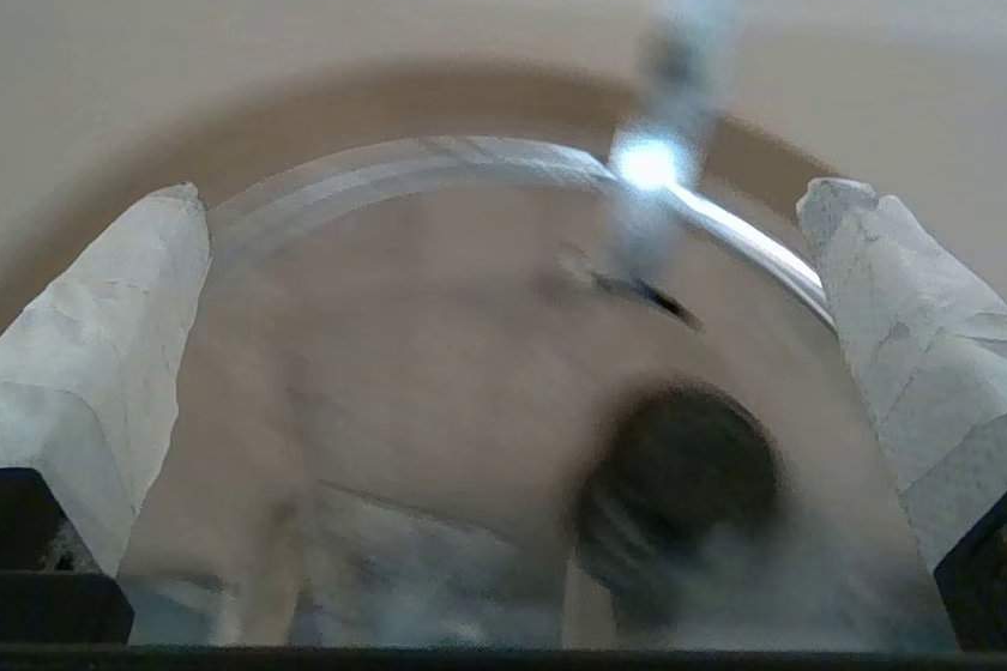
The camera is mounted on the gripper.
<question>Tell me if the black knob @ (677, 479) is wider than 0.08 m.</question>
<answer>no</answer>
<question>how big is the black knob @ (677, 479) lengthwise
Tell me briefly.</question>
<answer>Measured along its longest side, the black knob @ (677, 479) is about 0.053 m.</answer>
